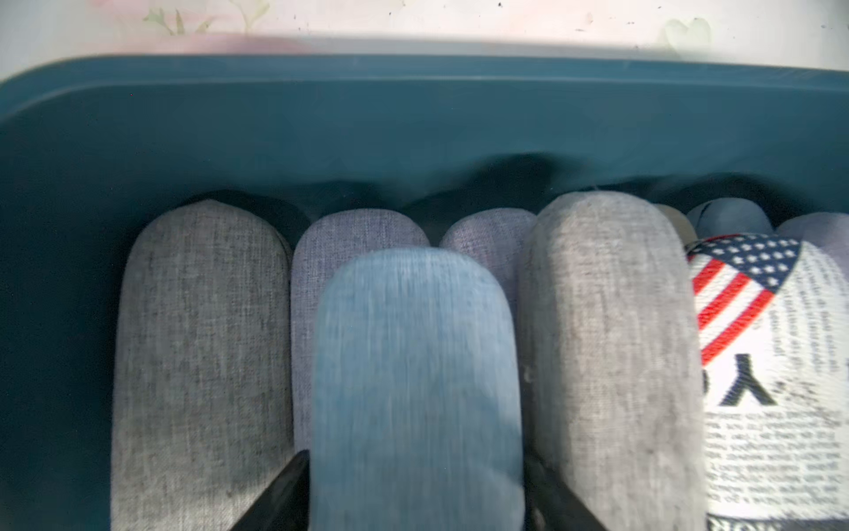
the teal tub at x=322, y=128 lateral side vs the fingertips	left
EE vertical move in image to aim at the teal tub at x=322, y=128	up
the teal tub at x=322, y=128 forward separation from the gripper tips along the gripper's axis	0.04 m
